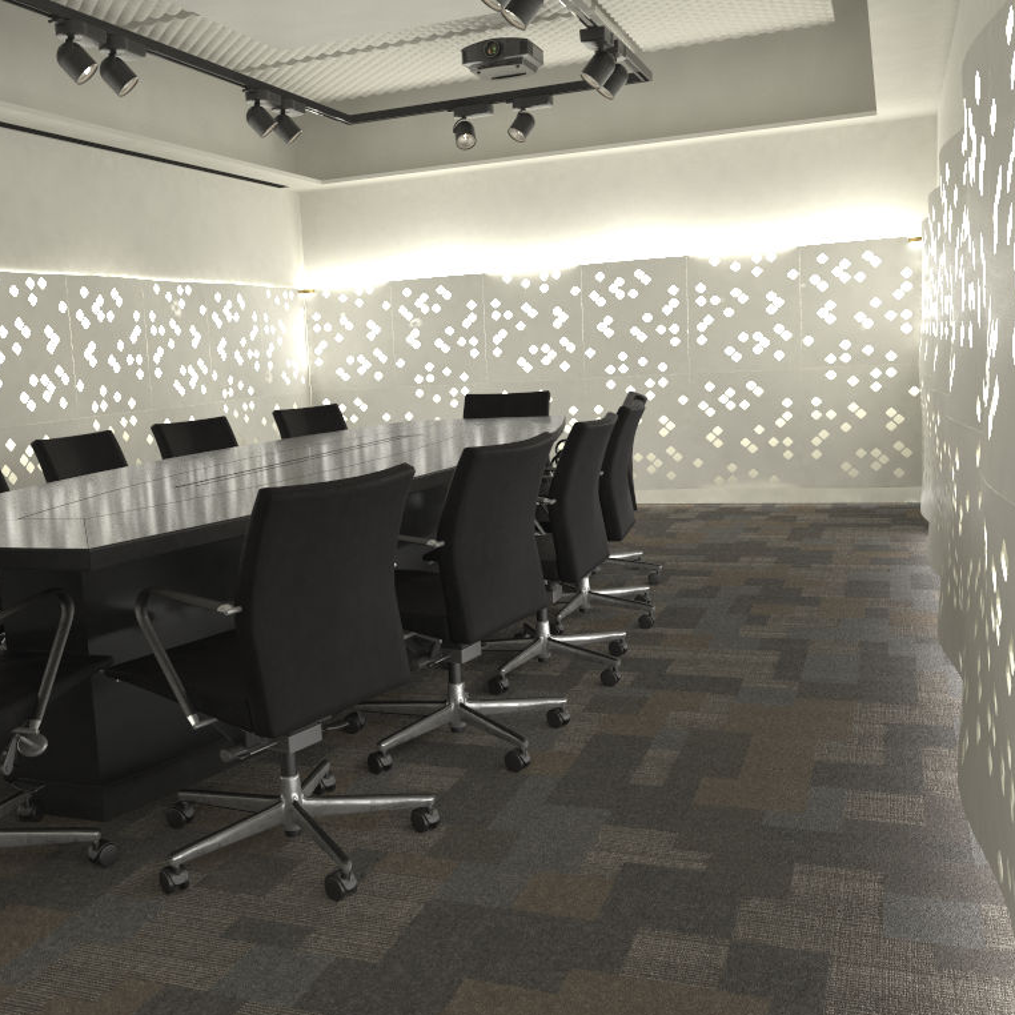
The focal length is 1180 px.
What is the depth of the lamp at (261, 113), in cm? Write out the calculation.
Opposite edges: (253, 87), (264, 138)
Real span ≈ 21.2 cm
Apparent span = √((264 − 253)² + (138 − 87)²) = 52 px
Depth = focal length × real span / apparent span = 1180 × 21.2 / 52 = 481.1 cm
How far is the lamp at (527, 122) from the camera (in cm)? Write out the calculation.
Opposite edges: (551, 95), (515, 142)
Real span ≈ 26.3 cm
Apparent span = √((551 − 515)² + (142 − 95)²) = 59 px
Depth = focal length × real span / apparent span = 1180 × 26.3 / 59 = 526.0 cm
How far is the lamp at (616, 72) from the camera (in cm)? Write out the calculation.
Opposite edges: (615, 43), (608, 99)
Real span ≈ 21.1 cm
Apparent span = √((615 − 608)² + (99 − 43)²) = 56 px
Depth = focal length × real span / apparent span = 1180 × 21.1 / 56 = 444.6 cm
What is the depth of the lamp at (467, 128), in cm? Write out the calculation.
Opposite edges: (467, 105), (467, 150)
Real span ≈ 20.6 cm
Apparent span = 150 − 105 = 45 px
Depth = focal length × real span / apparent span = 1180 × 20.6 / 45 = 540.2 cm
